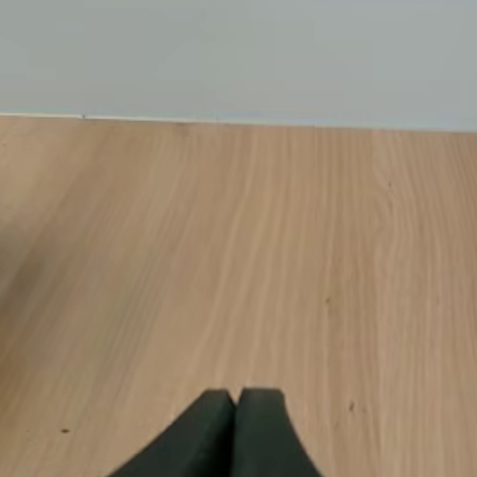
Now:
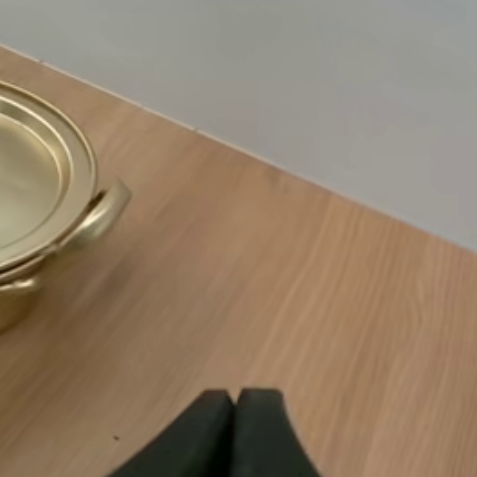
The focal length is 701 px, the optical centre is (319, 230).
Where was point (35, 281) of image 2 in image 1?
out of view
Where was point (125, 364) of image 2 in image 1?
[56, 353]
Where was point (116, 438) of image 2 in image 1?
[64, 431]
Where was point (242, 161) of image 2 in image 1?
[142, 129]
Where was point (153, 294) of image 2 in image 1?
[74, 275]
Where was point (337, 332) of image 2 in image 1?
[300, 244]
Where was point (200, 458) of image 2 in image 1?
on the gripper
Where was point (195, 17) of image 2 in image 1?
out of view
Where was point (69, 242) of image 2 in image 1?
out of view
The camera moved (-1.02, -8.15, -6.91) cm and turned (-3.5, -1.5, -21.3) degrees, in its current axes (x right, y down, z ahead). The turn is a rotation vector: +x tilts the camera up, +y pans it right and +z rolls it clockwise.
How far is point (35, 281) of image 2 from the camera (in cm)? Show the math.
Match in image 1: out of view, so can't triangulate
Estimated depth: about 33.4 cm
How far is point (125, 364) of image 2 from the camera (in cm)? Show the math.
Match in image 1: (56, 353)
Lens distortion: small
Without the rotation = (56, 353) rotated by (3.5, 1.5, 21.3) degrees = (59, 211)
Parallax in y = 211 - 364 = -153 px
Pixels from centre = 211 - 230 = -19 px
Depth = (focal length * move down - pixels from centre * move ahead) / parallax = (701 * (-8.15) - (-19) * (-6.91)) / (-153) = (-5713.15 - 131.29) / (-153) = -5844.44 / (-153) = 38.2 cm
